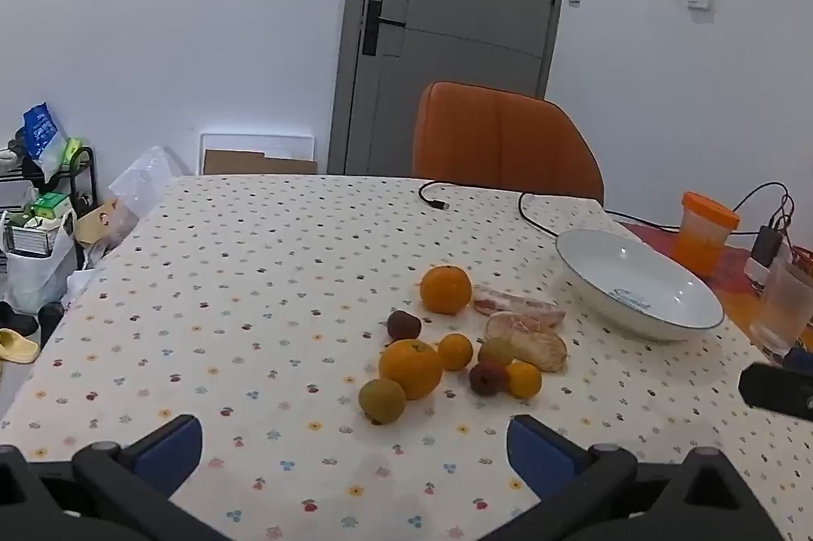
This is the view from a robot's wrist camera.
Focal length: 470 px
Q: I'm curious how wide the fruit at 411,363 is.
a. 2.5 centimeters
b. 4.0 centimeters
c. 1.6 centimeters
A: b.
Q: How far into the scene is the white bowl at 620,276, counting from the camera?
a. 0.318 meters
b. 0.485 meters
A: b.
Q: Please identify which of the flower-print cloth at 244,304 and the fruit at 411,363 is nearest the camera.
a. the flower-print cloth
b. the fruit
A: b.
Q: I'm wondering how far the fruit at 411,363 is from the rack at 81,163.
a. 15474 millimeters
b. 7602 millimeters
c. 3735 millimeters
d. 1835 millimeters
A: d.
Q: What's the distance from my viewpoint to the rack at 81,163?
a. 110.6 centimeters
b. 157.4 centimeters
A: b.
